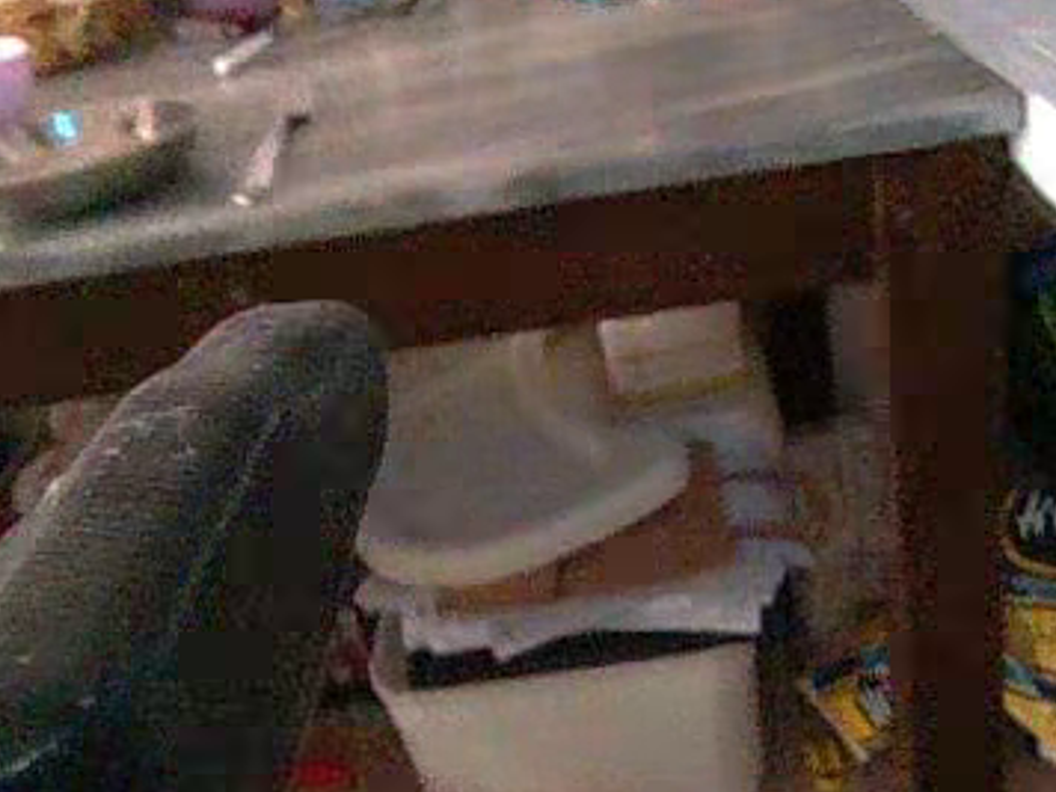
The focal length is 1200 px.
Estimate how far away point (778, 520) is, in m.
1.026
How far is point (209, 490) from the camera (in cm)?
6.9
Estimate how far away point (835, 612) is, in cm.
104.6
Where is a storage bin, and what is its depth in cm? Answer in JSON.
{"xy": [642, 743], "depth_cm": 101.4}
